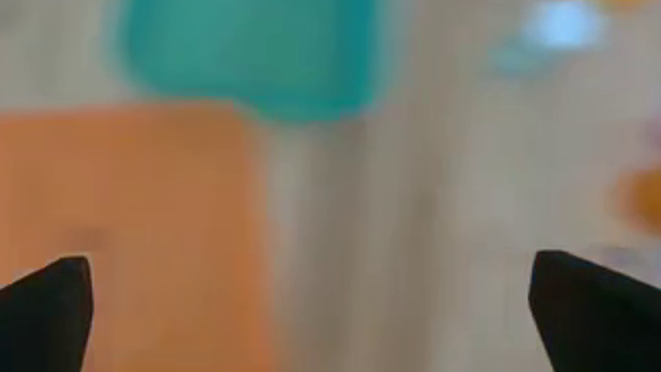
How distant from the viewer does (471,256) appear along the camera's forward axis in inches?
15.12

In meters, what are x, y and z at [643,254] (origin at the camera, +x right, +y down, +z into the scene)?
(0.179, 0.039, 0.409)

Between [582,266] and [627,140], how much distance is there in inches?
13.62

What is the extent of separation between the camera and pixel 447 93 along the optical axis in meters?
0.394

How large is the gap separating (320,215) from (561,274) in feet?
0.874

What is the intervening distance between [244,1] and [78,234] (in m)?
0.159

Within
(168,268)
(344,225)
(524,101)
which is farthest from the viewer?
(524,101)

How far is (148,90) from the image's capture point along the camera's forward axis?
35.1cm

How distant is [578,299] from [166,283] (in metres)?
0.273

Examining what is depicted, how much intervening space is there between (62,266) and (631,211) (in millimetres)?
380

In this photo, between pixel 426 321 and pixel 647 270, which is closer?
pixel 426 321

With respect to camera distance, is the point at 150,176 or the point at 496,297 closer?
the point at 150,176

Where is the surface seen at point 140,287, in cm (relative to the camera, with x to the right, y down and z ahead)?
(-10.0, 5.3, 33.7)

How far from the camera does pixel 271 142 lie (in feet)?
1.196

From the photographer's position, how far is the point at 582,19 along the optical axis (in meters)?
0.347

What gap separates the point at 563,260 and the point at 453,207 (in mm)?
283

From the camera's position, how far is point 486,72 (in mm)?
401

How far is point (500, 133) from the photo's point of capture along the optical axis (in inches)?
15.68

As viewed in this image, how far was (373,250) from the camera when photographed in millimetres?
371

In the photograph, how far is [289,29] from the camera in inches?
14.79

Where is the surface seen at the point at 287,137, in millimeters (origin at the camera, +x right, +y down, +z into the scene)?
(-25, -27, 367)

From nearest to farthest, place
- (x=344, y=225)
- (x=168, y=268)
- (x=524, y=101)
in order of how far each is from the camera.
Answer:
(x=168, y=268) < (x=344, y=225) < (x=524, y=101)

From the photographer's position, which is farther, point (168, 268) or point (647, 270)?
point (647, 270)
